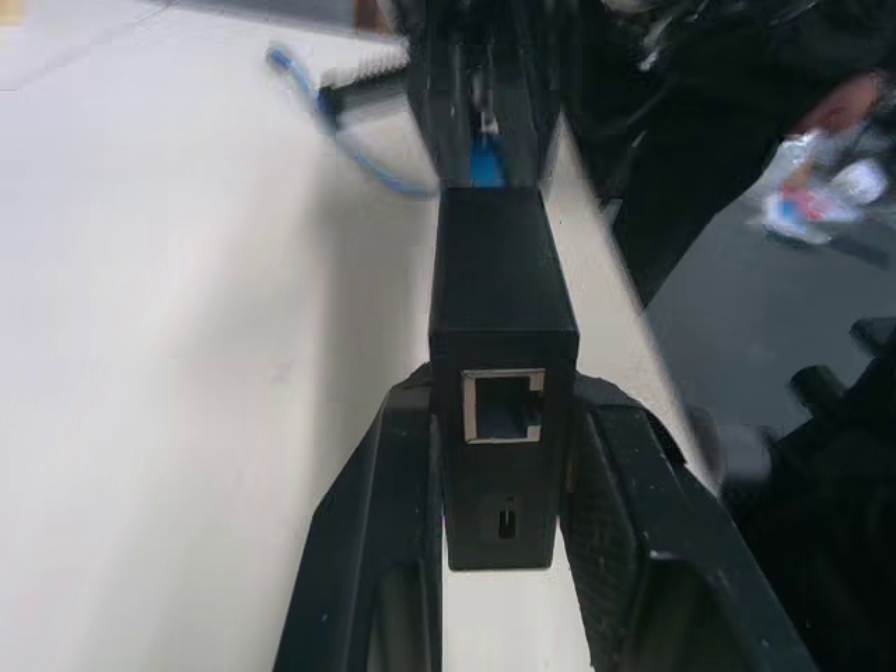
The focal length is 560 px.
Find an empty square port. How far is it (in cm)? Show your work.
Pixel: (503, 403)
Opposite edges: (464, 406), (542, 406)
Span in the image = 542 - 464 = 78 px
Real span: about 1.1 cm
Distance = focal length * real span / span in the image = 560 * 1.1 / 78 = 7.9 cm
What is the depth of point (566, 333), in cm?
7.2
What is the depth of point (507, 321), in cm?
7.4
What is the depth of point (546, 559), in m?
0.092
